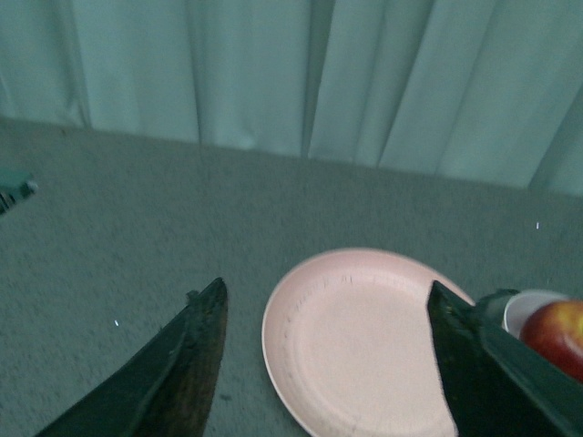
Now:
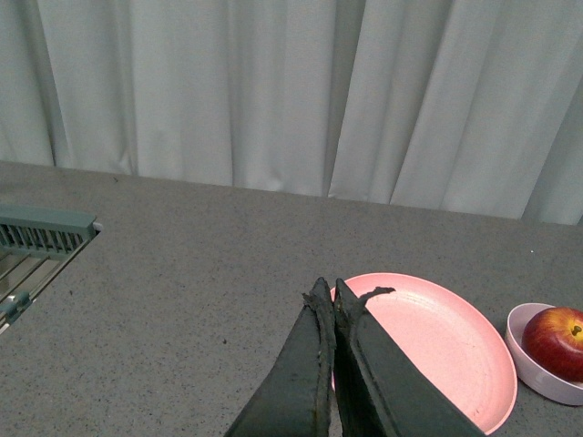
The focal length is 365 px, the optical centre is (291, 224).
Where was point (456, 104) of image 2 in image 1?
[462, 46]
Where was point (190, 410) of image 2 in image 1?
hidden
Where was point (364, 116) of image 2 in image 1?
[350, 61]
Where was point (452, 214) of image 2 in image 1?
[448, 181]
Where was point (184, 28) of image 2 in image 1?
out of view
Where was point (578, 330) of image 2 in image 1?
out of view
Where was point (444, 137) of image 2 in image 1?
[445, 88]
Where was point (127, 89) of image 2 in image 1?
[68, 21]
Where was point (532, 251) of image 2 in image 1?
[537, 226]
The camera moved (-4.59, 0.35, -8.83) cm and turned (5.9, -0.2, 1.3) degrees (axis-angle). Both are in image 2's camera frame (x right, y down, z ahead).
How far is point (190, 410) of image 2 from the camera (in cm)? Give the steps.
Same point in image 1: hidden, so can't triangulate
Depth by eye ≈ 36.2 cm
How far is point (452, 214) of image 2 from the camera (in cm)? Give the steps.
Same point in image 1: (448, 181)
Lens distortion: small
Without the rotation = (448, 181) rotated by (-5.9, 0.2, -1.3) degrees = (448, 215)
Disparity in x = 448 - 452 = -4 px, too small to triangulate
Depth by eye ≈ 72.4 cm
